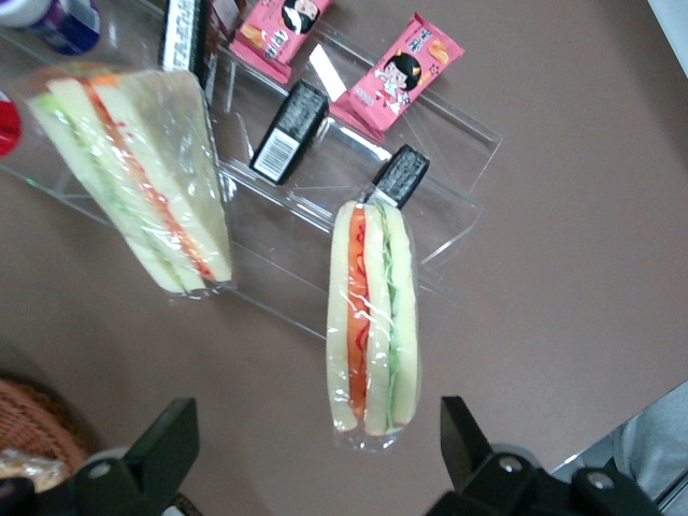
**Question:** Figure out if the end effector must move up or down in its own image frame to point at the black packet. Answer in JSON.
**Answer:** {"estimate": "up"}

**Question:** How far from the tips of my gripper is the sandwich in cm? Answer in JSON.
**Answer:** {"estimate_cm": 8.5}

**Question:** Left or right: where is the black packet relative to the jaws? Answer in JSON.
**Answer:** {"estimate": "right"}

**Question:** What distance along the pointing axis separates the jaws from the black packet in cm? Answer in JSON.
**Answer:** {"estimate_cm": 16.3}

